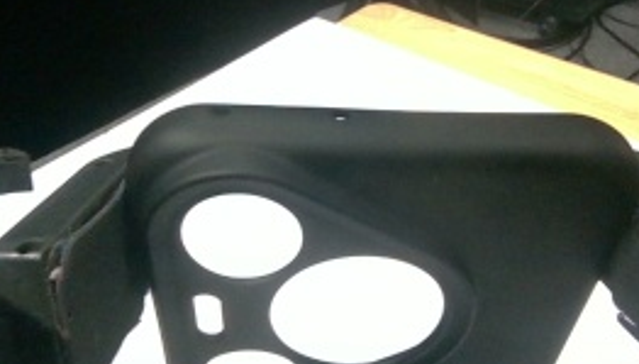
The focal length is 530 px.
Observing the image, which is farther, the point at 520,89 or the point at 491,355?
the point at 520,89

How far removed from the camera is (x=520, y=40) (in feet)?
5.22

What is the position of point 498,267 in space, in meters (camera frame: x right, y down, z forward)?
(0.028, 0.013, 0.084)

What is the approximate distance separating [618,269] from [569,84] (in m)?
0.42

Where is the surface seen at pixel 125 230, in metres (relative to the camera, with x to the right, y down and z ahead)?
(-0.030, 0.007, 0.082)

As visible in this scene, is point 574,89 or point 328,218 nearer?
point 328,218

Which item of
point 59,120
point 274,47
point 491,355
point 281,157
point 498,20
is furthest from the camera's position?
point 498,20

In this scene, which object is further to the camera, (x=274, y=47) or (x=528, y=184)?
(x=274, y=47)

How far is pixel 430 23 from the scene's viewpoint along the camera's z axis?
0.56m

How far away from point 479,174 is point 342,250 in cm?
2.3

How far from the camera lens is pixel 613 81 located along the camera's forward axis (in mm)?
453

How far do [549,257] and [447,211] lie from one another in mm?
19

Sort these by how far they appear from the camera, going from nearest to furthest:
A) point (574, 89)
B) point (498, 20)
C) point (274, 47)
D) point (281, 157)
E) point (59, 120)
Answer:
point (281, 157) < point (574, 89) < point (274, 47) < point (59, 120) < point (498, 20)

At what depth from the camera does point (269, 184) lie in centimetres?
7.4

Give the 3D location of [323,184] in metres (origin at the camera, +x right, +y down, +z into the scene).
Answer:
(0.001, 0.000, 0.075)

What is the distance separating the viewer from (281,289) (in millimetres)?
85

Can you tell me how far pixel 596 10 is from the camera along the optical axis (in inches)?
66.10

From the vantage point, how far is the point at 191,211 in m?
0.08

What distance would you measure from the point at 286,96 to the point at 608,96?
10.73 inches

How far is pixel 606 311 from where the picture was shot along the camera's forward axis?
284 millimetres

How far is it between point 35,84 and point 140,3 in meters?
0.27

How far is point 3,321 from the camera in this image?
67 mm
